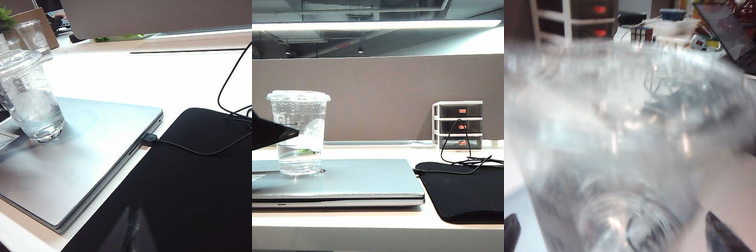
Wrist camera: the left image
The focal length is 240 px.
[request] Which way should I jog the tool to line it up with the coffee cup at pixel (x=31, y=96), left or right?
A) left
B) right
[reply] A) left
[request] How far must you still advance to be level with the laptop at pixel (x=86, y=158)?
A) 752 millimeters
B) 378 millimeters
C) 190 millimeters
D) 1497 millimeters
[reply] C) 190 millimeters
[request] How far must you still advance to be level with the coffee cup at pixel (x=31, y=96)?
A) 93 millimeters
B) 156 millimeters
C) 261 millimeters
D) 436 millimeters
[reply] C) 261 millimeters
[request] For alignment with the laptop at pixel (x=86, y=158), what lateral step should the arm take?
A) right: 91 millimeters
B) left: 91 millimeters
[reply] B) left: 91 millimeters
